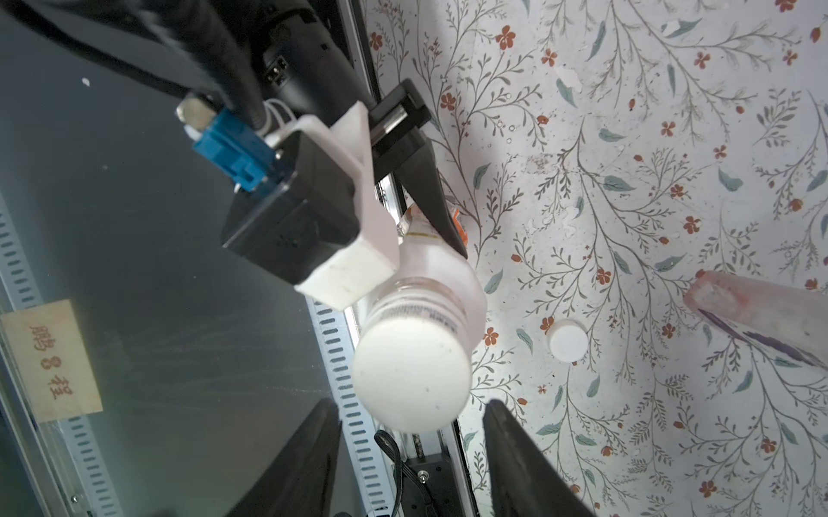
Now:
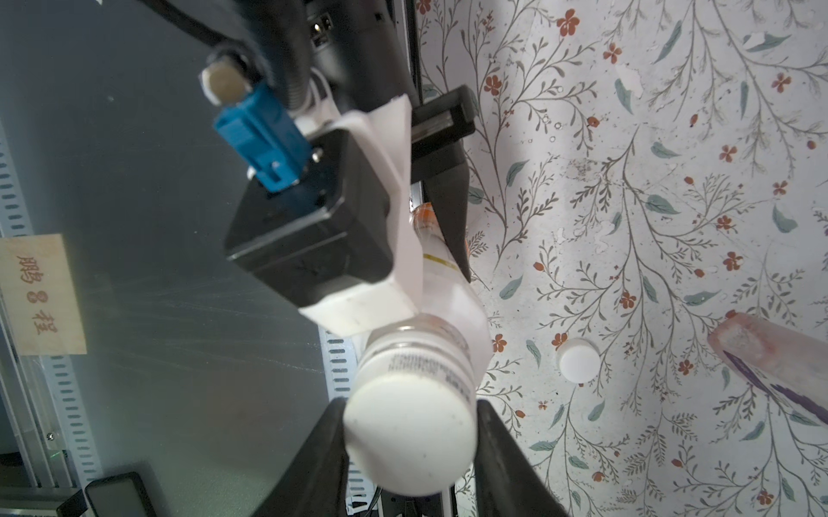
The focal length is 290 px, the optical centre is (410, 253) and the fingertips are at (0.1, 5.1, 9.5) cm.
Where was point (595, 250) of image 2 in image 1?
[565, 235]
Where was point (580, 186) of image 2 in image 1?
[541, 179]
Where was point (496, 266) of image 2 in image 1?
[477, 264]
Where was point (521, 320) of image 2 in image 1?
[508, 311]
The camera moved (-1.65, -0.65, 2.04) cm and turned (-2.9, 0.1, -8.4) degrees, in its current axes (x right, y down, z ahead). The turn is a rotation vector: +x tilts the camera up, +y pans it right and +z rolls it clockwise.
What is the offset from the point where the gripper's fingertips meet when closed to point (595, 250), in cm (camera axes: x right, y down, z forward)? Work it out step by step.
Match in image 1: (565, 235)
Lens distortion: small
Corrected for the turn = (565, 235) rotated by (2.9, -0.1, 8.4) degrees = (567, 243)
Shift in x = 567 - 595 = -28 px
Pixels from centre = 567 - 410 = 157 px
Depth = (focal length * move right - pixels from centre * move ahead) / shift = (290 * (-1.65) - 157 * 2.04) / (-28) = (-478.5 - 320.28) / (-28) = -798.78 / (-28) = 28.5 cm
Right of the camera = (x - centre x) * depth / focal length = (595 - 410) * 28.5 / 290 = 18.2 cm
Down from the camera = (y - centre y) * depth / focal length = (250 - 253) * 28.5 / 290 = -0.3 cm
From the fingertips = (right, down, depth) - fingertips = (18.2, -0.3, 28.5) - (0.1, 5.1, 9.5) = (18.1, -5.4, 19.0) cm
Is that point where the fingertips would close? no
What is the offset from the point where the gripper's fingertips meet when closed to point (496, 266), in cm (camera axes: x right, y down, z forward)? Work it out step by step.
Match in image 1: (477, 264)
Lens distortion: small
Corrected for the turn = (477, 264) rotated by (2.9, -0.1, 8.4) degrees = (475, 259)
Shift in x = 475 - 496 = -21 px
Pixels from centre = 475 - 410 = 65 px
Depth = (focal length * move right - pixels from centre * move ahead) / shift = (290 * (-1.65) - 65 * 2.04) / (-21) = (-478.5 - 132.6) / (-21) = -611.1 / (-21) = 29.1 cm
Right of the camera = (x - centre x) * depth / focal length = (496 - 410) * 29.1 / 290 = 8.6 cm
Down from the camera = (y - centre y) * depth / focal length = (266 - 253) * 29.1 / 290 = 1.3 cm
From the fingertips = (right, down, depth) - fingertips = (8.6, 1.3, 29.1) - (0.1, 5.1, 9.5) = (8.5, -3.8, 19.6) cm
Is that point where the fingertips would close? no
